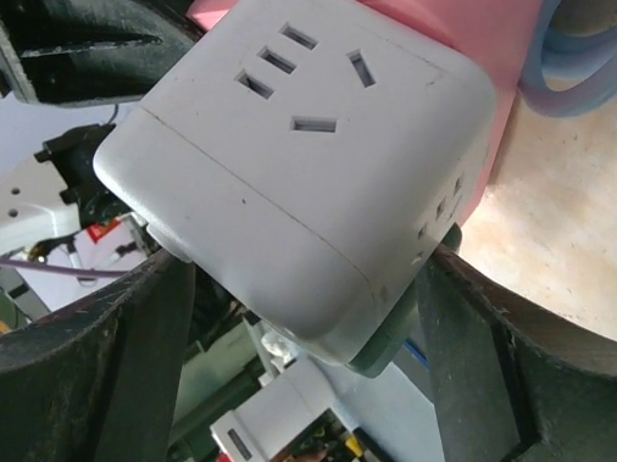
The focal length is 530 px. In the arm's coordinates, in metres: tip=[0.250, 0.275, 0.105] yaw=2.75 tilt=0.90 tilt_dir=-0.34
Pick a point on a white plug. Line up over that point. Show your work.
White plug: at (293, 157)
Where the gripper would land: (514, 103)
Offset right in the image ≈ 0.008 m (measured in the arm's xy plane; from this camera angle, the point appears left of the landing spot)
Offset up in the image ≈ 0.053 m (measured in the arm's xy plane; from this camera angle, the point appears below the landing spot)
Image right, in the arm's axes = (cos(yaw), sin(yaw)) = (cos(2.75), sin(2.75)) = (-0.924, 0.382)
Image up, in the arm's axes = (-sin(yaw), cos(yaw)) = (-0.382, -0.924)
Move = offset right × image right + offset up × image up = 0.008 × (-0.924, 0.382) + 0.053 × (-0.382, -0.924) = (-0.028, -0.046) m
Target = tip + move = (0.250, 0.275) + (-0.028, -0.046) = (0.222, 0.229) m
Length of the move = √((-0.028)² + (-0.046)²) = 0.054 m
Lined up to begin with (within 0.02 m)? 0.054 ≥ 0.02, so no
